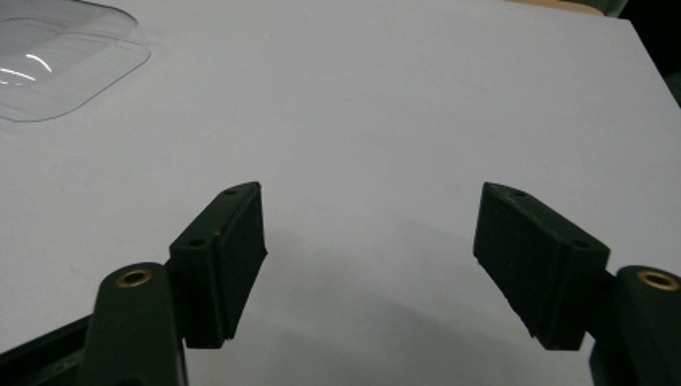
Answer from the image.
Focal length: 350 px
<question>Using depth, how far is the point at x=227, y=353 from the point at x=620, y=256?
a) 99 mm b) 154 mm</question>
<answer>b)</answer>
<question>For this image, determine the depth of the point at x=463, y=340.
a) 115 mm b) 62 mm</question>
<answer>a)</answer>
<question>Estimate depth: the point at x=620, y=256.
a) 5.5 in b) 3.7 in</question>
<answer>a)</answer>
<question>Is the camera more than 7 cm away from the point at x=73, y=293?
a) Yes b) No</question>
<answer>a)</answer>
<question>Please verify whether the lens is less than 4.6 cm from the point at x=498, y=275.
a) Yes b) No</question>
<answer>b)</answer>
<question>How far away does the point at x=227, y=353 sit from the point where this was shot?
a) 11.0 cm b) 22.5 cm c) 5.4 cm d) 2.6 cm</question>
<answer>a)</answer>
